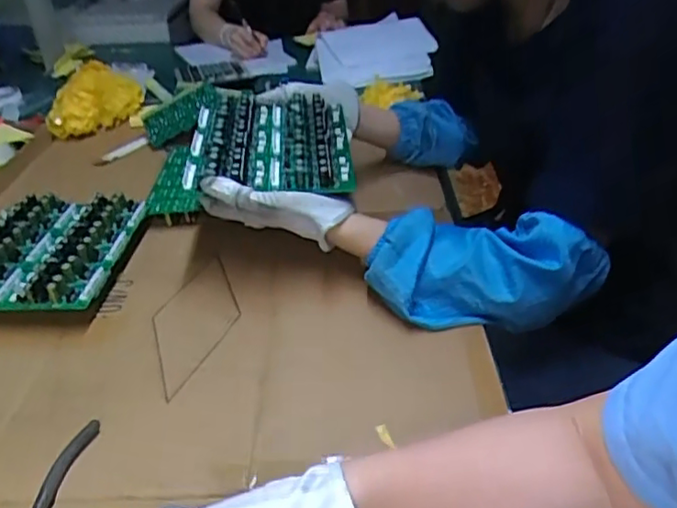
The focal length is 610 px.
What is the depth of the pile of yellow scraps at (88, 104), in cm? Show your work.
Edges: (59, 139), (124, 74)
Actual size: about 16.4 cm
Size in pixels = sqrt((124 - 59)^2 + (139 - 74)^2) = 92 px
Depth = focal length * actual size / size in pixels = 610 * 16.4 / 92 = 108.7 cm
